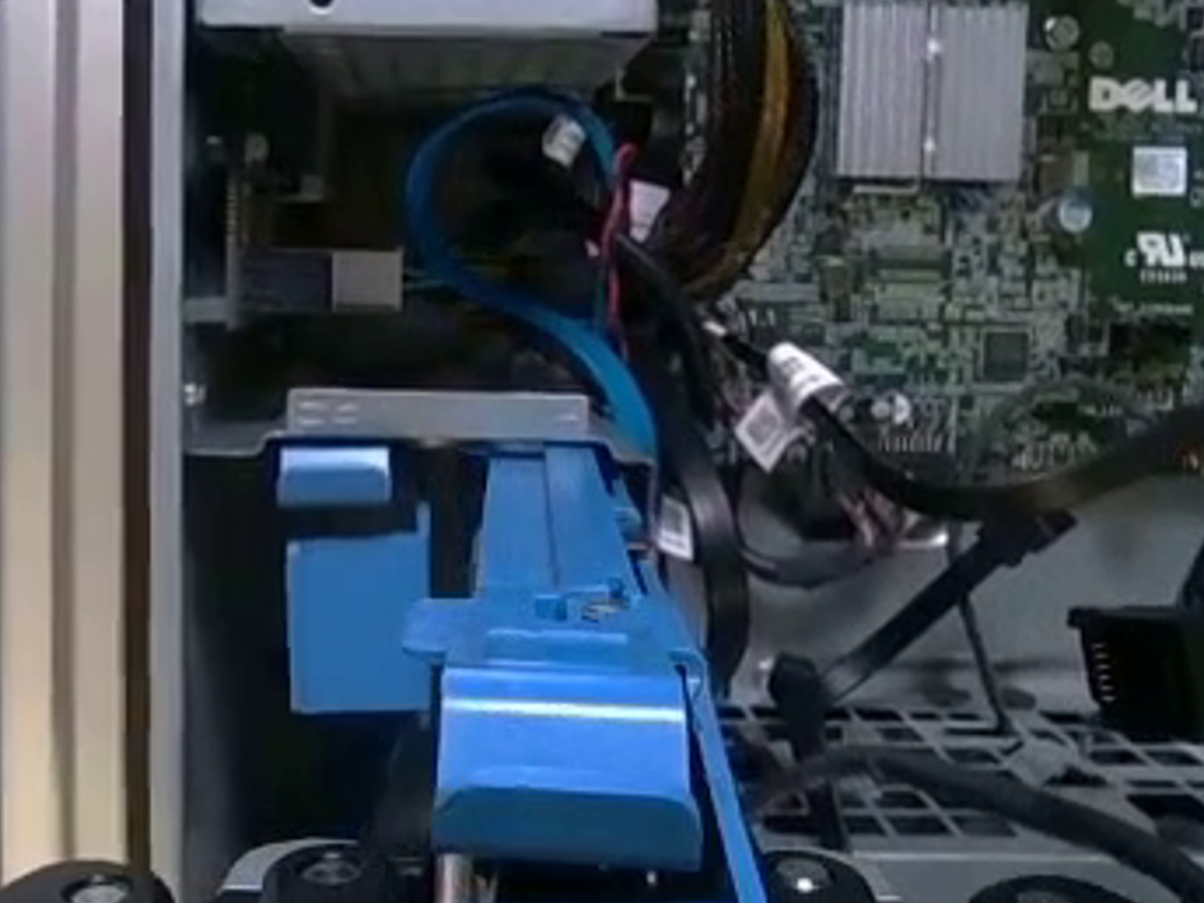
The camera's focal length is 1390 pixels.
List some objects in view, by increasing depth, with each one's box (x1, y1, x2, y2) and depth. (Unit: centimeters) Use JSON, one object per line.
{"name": "black cable", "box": [637, 368, 752, 693], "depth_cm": 24.2}
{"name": "blue cable", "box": [402, 91, 658, 458], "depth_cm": 24.5}
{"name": "black cable", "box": [616, 231, 724, 427], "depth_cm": 25.6}
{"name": "black cable", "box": [774, 514, 1074, 710], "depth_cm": 31.5}
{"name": "black cable", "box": [742, 536, 875, 592], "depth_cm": 33.4}

